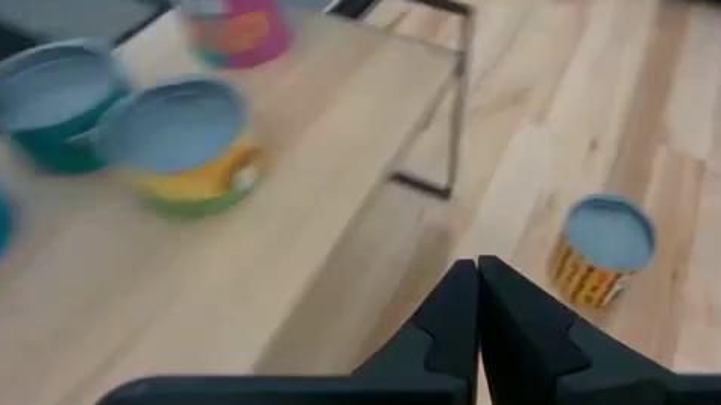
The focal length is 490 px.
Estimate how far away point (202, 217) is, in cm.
22.8
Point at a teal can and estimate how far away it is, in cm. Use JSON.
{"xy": [53, 87], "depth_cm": 24.0}
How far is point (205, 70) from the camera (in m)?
0.291
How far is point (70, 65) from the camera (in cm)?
24.7
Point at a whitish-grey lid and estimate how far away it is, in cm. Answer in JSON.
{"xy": [610, 232], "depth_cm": 34.5}
